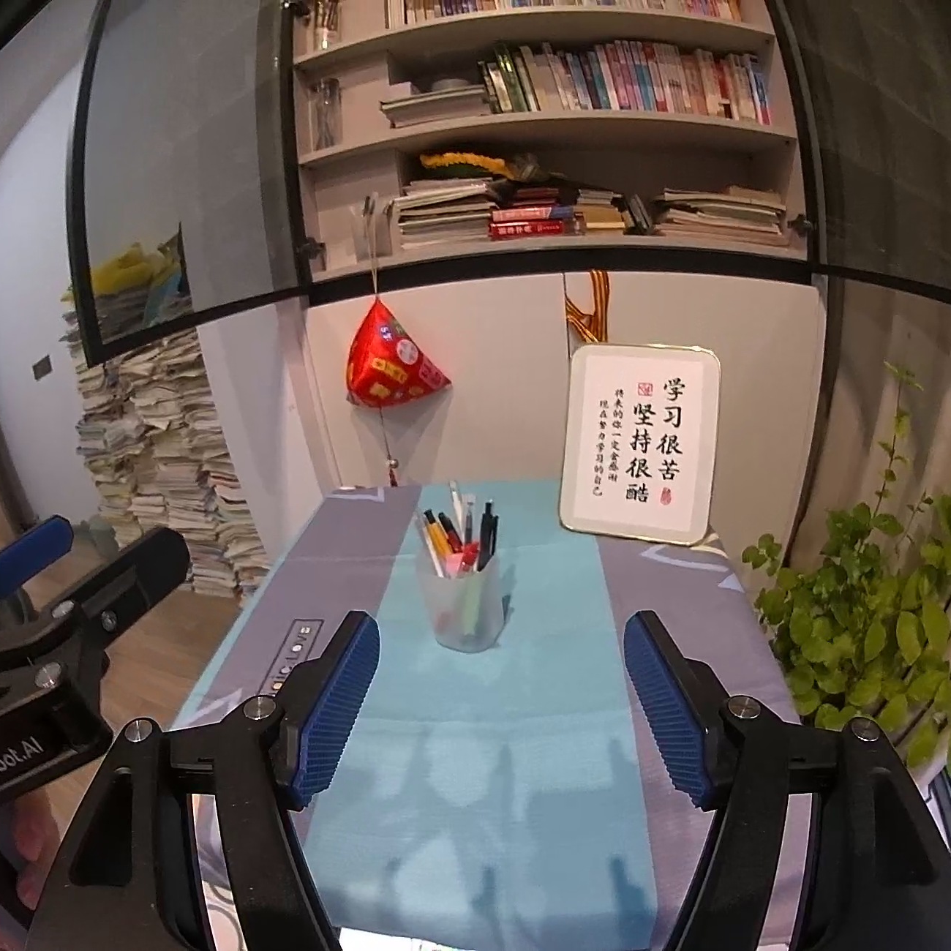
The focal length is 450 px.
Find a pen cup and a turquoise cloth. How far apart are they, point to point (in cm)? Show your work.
Pen cup: pixel (464, 606), depth ≈ 38.5 cm
Turquoise cloth: pixel (480, 813), depth ≈ 26.8 cm
Gap in the image plane ≈ 13.5 cm
Depth gap = 38.5 − 26.8 = 11.7 cm
Total distance = √(gap in the image plane² + depth gap²) = √(13.5² + 11.7²) = 17.9 cm
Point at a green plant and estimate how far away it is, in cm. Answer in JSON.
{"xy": [858, 632], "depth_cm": 49.7}
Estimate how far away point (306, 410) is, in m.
0.867
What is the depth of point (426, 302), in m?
0.770
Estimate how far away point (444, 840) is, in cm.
24.9
